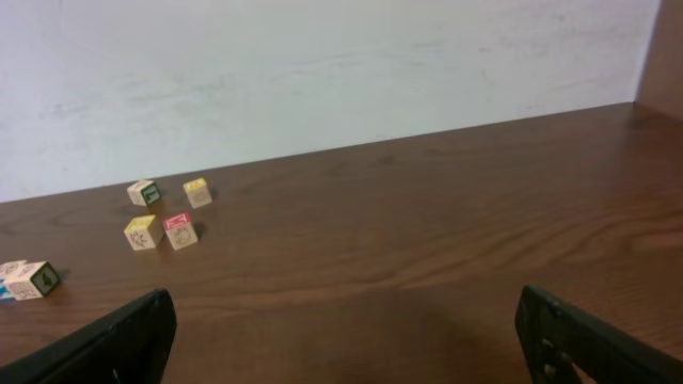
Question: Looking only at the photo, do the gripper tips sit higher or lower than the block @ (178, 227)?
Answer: lower

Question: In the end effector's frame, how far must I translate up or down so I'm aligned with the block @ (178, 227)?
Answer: down 14.0 centimetres

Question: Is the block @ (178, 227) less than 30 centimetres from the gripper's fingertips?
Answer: no

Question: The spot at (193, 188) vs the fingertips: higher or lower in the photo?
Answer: higher

